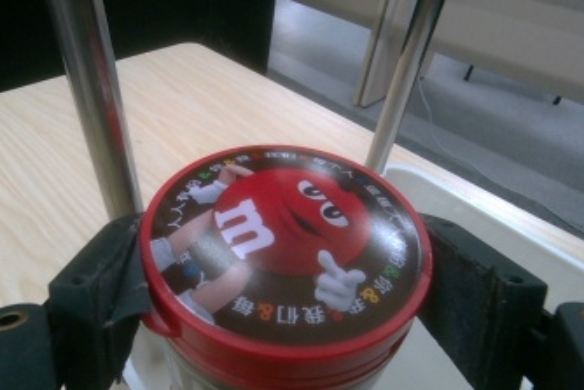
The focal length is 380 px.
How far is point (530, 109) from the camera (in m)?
1.84
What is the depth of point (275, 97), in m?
0.47
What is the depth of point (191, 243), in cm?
7.8
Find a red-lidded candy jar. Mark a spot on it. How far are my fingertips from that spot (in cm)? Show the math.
Where the fingertips would meet: pixel (272, 231), depth ≈ 11.2 cm
Red-lidded candy jar: pixel (284, 236), depth ≈ 7.8 cm
Ahead = object depth - fingertip depth = 7.8 - 11.2 = -3.4 cm
Right of the fingertips ≈ 0.0 cm
Down from the fingertips ≈ -0.1 cm
Straight-line distance = √(ahead² + right² + down²) = √((-3.4)² + 0.0² + (-0.1)²) = 3.4 cm
